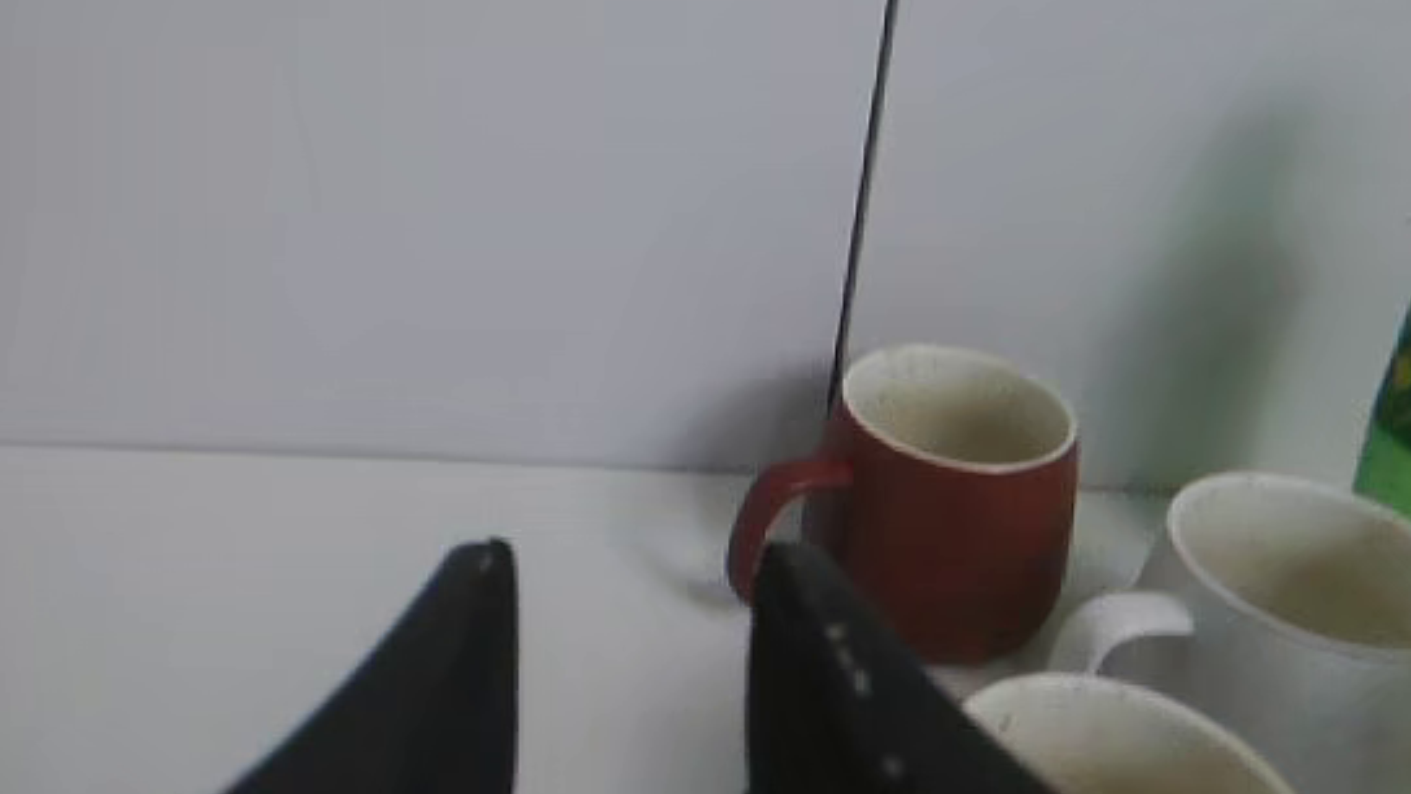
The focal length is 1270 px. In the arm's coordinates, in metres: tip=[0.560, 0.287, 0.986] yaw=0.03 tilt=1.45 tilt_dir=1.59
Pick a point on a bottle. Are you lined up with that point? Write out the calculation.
Bottle: at (1396, 460)
Going straight down, the gripper lands: below the image
Offset right in the image: about 0.260 m
Offset up in the image: about 0.246 m
Image right, in the arm's axes = (cos(yaw), sin(yaw)) = (cos(0.03), sin(0.03)) = (1.000, 0.030)
Image up, in the arm's axes = (-sin(yaw), cos(yaw)) = (-0.030, 1.000)
Move = offset right * image right + offset up * image up = 0.260 * (1.000, 0.030) + 0.246 * (-0.030, 1.000) = (0.253, 0.254) m
Target = tip + move = (0.560, 0.287) + (0.253, 0.254) = (0.813, 0.541) m
Distance to move = sqrt(0.253^2 + 0.254^2) = 0.359 m
Lined up (within 0.02 m)? 0.359 >= 0.02, so no
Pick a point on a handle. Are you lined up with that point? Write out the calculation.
Handle: at (787, 481)
Going straight down, the gripper lands: below the image
Offset right in the image: about 0.070 m
Offset up in the image: about 0.249 m
Image right, in the arm's axes = (cos(yaw), sin(yaw)) = (cos(0.03), sin(0.03)) = (1.000, 0.030)
Image up, in the arm's axes = (-sin(yaw), cos(yaw)) = (-0.030, 1.000)
Move = offset right * image right + offset up * image up = 0.070 * (1.000, 0.030) + 0.249 * (-0.030, 1.000) = (0.063, 0.251) m
Target = tip + move = (0.560, 0.287) + (0.063, 0.251) = (0.623, 0.538) m
Distance to move = sqrt(0.063^2 + 0.251^2) = 0.259 m
Lined up (within 0.02 m)? 0.259 >= 0.02, so no
